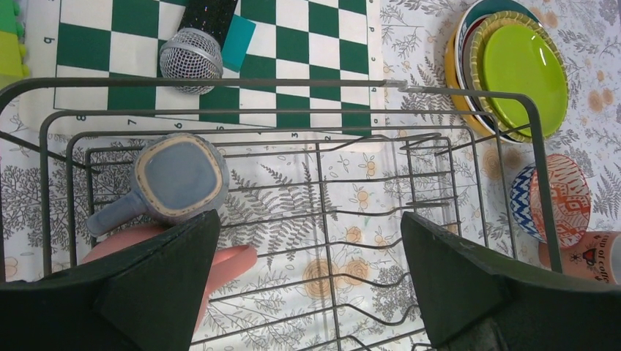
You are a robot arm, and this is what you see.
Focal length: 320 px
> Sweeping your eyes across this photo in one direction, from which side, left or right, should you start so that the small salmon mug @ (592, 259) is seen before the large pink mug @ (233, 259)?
Right
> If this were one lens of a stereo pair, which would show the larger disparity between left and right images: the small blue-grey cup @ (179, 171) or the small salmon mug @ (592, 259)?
The small blue-grey cup
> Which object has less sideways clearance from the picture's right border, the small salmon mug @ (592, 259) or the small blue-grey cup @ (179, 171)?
The small salmon mug
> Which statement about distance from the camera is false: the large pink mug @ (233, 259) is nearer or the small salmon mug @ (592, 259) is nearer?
The small salmon mug is nearer
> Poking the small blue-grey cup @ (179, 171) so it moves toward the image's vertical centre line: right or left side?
Left
